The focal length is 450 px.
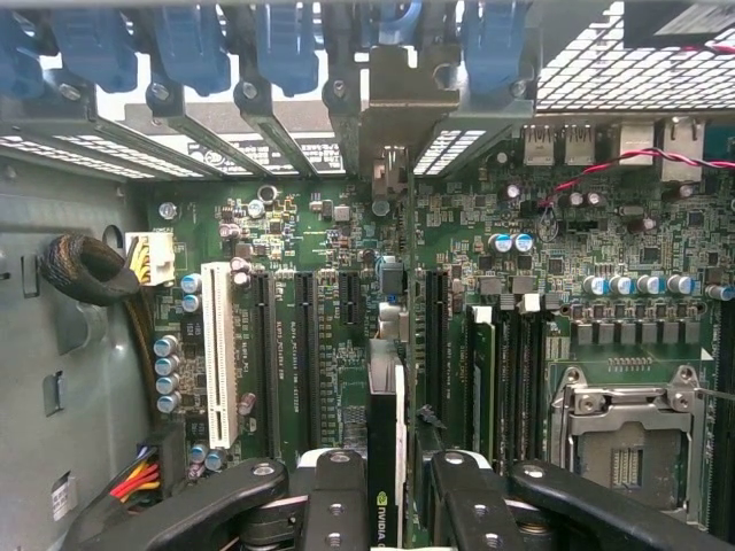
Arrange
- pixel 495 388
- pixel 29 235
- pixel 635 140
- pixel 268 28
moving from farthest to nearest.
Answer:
1. pixel 495 388
2. pixel 635 140
3. pixel 29 235
4. pixel 268 28

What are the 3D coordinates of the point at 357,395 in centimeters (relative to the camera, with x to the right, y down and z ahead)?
(-0.4, 5.6, 22.0)

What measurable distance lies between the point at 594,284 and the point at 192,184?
19.5 centimetres

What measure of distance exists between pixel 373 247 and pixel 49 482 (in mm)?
155

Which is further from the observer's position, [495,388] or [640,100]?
[495,388]

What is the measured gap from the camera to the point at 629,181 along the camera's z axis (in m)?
0.21

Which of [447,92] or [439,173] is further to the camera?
[439,173]

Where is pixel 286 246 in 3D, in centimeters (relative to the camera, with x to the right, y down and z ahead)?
(-3.8, -1.6, 21.4)

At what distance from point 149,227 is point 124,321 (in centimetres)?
4.5

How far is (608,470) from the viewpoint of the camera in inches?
8.72

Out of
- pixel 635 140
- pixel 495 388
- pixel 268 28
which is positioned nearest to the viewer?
pixel 268 28

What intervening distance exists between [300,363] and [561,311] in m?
0.13

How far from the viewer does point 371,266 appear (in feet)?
0.70

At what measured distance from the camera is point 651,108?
0.561 feet

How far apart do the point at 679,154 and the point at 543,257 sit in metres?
0.07

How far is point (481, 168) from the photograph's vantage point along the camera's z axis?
20.9 centimetres

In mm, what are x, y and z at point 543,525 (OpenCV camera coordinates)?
(37, 50, 92)

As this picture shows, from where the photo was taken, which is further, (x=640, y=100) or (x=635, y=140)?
(x=635, y=140)

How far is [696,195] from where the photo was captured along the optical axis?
21.2 centimetres

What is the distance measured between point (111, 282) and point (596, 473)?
0.771 feet

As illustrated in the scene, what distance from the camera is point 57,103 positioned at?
0.10 metres

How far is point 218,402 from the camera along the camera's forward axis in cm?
20.9

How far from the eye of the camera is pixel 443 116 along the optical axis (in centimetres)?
10.6
